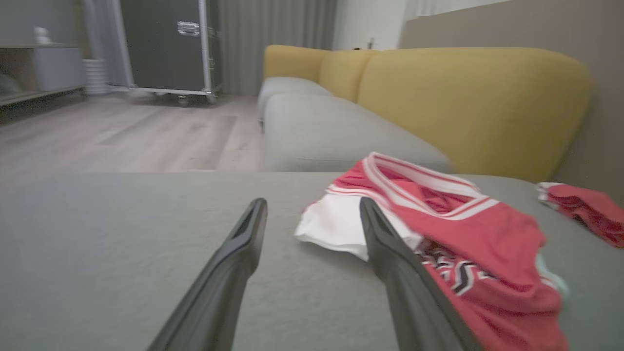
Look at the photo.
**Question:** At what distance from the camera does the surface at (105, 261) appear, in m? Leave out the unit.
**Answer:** 0.219

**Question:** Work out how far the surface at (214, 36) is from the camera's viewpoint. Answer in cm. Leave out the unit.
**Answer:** 248.9

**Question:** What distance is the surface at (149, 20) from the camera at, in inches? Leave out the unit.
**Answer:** 77.6

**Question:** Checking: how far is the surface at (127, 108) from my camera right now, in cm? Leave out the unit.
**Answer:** 209.9

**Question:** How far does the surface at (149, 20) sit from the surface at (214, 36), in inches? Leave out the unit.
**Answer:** 25.7

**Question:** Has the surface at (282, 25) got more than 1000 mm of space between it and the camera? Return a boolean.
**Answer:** True

